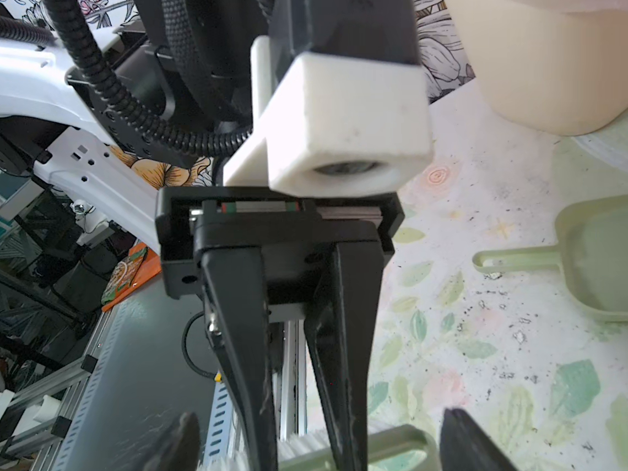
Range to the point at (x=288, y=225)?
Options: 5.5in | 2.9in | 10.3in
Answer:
5.5in
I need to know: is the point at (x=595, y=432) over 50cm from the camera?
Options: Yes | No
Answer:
No
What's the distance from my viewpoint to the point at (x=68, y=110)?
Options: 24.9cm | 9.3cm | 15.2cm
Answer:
24.9cm
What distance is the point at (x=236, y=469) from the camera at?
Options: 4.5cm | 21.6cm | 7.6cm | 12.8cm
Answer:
12.8cm
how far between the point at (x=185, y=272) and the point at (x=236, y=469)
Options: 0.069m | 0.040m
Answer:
0.069m
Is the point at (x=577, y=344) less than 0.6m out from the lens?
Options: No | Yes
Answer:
Yes
